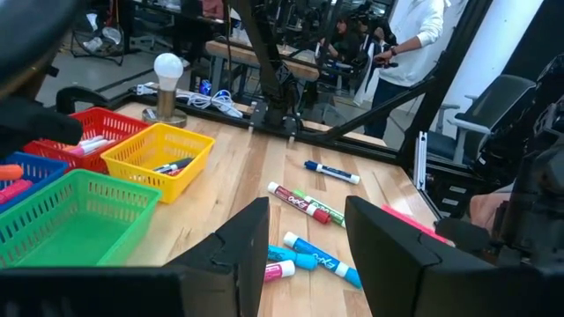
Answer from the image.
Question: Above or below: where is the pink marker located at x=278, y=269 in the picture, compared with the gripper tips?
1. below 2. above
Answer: 1

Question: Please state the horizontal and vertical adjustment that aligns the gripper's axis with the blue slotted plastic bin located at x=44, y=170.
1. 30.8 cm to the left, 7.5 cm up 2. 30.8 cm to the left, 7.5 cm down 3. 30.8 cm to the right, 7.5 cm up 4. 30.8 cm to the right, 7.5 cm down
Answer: 2

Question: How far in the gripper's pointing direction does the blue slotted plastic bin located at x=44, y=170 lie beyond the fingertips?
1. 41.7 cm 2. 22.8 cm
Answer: 2

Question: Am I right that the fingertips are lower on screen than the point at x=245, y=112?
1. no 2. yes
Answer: 2

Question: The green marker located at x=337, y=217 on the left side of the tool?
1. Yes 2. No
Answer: 2

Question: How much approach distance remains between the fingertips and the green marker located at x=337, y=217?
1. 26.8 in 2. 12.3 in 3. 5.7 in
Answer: 2

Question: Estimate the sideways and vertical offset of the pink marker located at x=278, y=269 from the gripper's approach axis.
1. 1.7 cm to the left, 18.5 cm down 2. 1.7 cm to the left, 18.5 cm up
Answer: 1

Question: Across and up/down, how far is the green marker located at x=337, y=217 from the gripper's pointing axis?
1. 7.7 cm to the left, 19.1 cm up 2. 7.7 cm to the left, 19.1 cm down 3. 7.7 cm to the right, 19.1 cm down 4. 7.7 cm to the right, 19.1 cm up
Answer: 3

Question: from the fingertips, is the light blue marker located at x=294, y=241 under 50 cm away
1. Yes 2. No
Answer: 1

